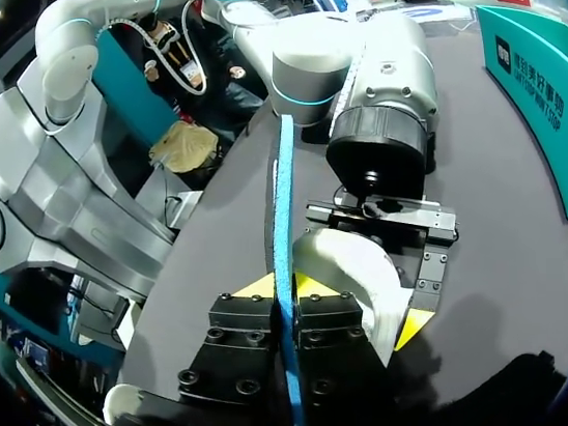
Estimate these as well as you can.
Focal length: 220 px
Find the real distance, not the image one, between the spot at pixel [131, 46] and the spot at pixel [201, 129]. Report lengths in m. 1.299
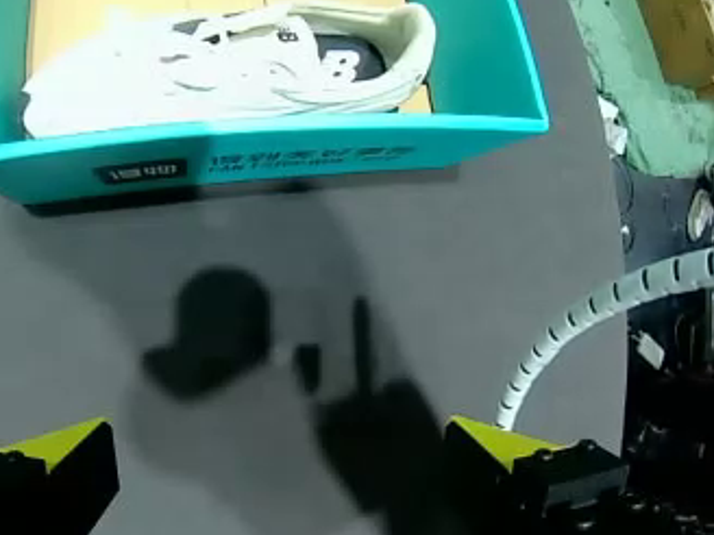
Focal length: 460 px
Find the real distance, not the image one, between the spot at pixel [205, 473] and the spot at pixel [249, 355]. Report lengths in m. 0.107
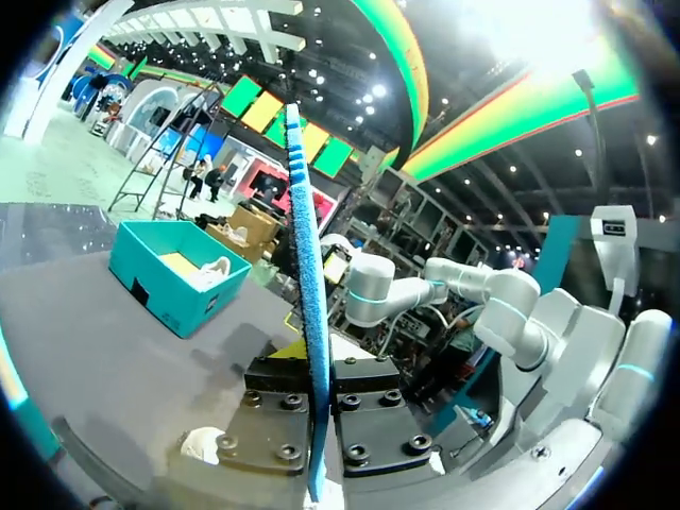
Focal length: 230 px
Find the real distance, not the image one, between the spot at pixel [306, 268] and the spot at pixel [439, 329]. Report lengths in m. 3.070
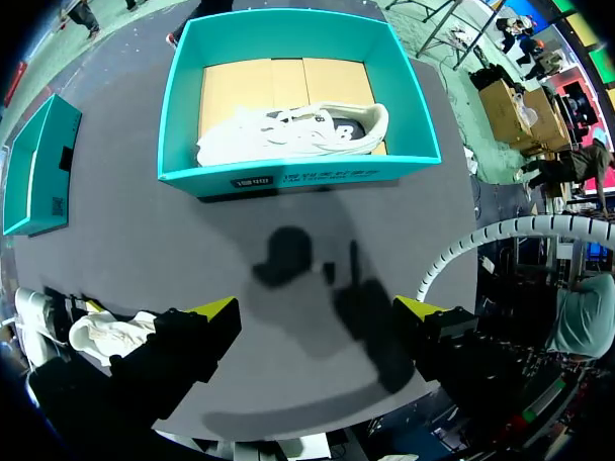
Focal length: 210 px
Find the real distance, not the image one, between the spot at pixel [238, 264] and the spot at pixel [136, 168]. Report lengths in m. 0.281
